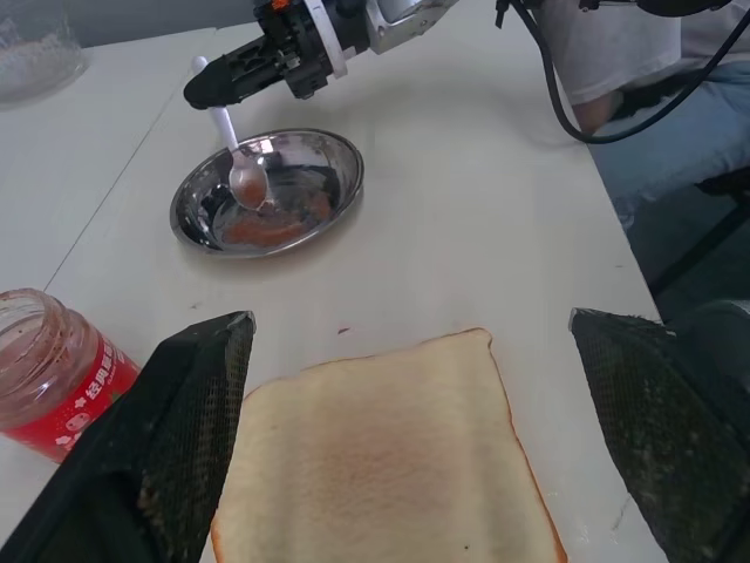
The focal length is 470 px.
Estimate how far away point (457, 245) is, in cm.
28.8
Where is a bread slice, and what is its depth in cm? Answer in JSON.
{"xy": [387, 458], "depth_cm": 20.3}
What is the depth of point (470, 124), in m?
0.370
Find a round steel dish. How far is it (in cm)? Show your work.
Position in the image: (313, 167)
Opposite edges: (173, 228), (361, 160)
Size in the image = sqrt((361 - 173)^2 + (228 - 160)^2) = 200 px
Actual size ≈ 13.6 cm
Distance = focal length * actual size / size in the image = 470 * 13.6 / 200 = 32.0 cm
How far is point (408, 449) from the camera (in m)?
0.205
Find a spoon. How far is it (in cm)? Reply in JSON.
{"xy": [249, 181], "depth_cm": 33.4}
